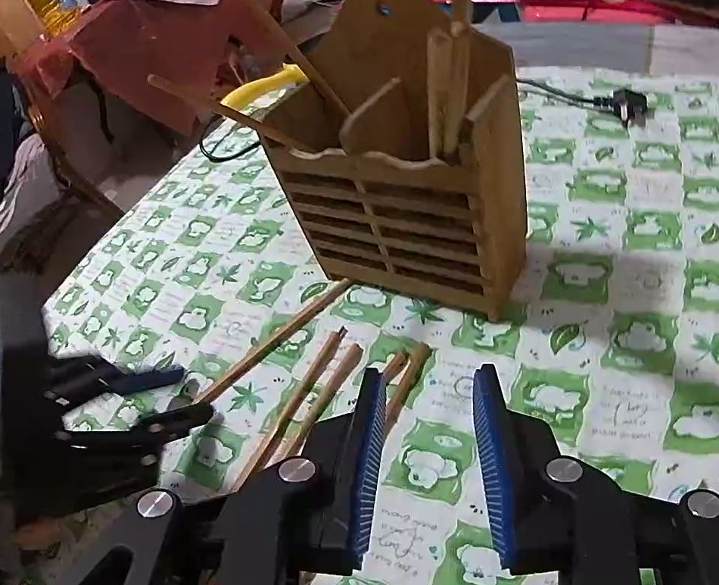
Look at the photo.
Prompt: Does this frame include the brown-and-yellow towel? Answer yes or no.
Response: no

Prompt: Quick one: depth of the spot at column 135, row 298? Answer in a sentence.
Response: It's 0.435 m away.

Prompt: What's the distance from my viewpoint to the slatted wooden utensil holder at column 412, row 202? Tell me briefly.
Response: Close to 0.244 m.

